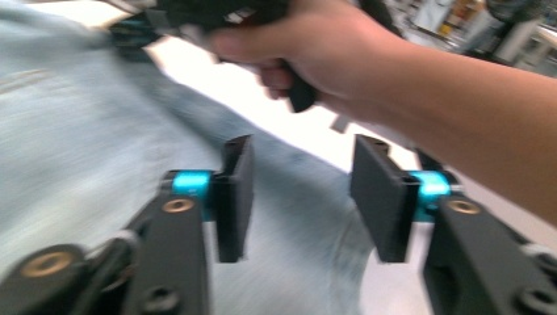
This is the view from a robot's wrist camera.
**What's the z-distance of the pale blue denim shorts located at (x=80, y=131) from the camera? Answer in millimeters.**
about 210 millimeters

**I want to know how far pixel (x=298, y=58) is from the camera. Answer in millimeters.**
about 168 millimeters

**What's the depth to pixel (x=451, y=223)? Answer in millimeters.**
about 63 millimeters

**Depth ordering question: pixel (x=481, y=242) in front of pixel (x=528, y=187) relative to the camera?**
yes

**So how far away from us is pixel (x=276, y=78) in this picture? Answer in millimeters.**
about 192 millimeters

**Given pixel (x=99, y=139) and pixel (x=229, y=29), return the one closer to the camera.**
pixel (x=229, y=29)

**How far is it from pixel (x=481, y=242) over to the pale blue denim shorts located at (x=80, y=131)? Answer in millimeters.**
about 245 millimeters

